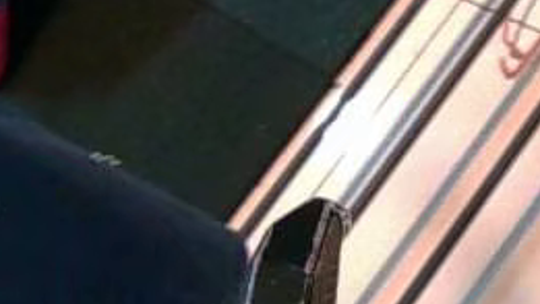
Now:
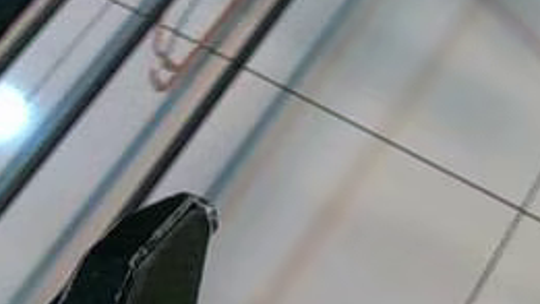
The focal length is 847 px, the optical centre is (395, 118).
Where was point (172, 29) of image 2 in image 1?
[519, 21]
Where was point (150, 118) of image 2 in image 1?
[500, 104]
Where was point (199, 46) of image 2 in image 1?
out of view
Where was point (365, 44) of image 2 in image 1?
out of view
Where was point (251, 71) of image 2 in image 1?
out of view
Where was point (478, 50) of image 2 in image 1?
out of view
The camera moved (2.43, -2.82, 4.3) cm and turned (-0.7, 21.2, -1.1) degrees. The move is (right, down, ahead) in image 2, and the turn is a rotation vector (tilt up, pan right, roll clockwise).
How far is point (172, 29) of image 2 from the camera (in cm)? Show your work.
Same point in image 1: (519, 21)
Lens distortion: small
With the camera's turn undone = (519, 21) rotated by (0.7, -21.2, 1.1) degrees = (203, 8)
Disparity in x = 203 − 172 = 31 px
Pixels from centre = 203 − 395 = -192 px
Depth = (focal length × move right − pixels from centre × move ahead) / disparity = (847 × 2.43 − (-192) × 4.3) / 31 = (2058.21 − (-825.6)) / 31 = 2883.81 / 31 = 93.0 cm
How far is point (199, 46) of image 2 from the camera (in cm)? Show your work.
Same point in image 1: out of view, so can't triangulate
Depth ≈ 91.3 cm
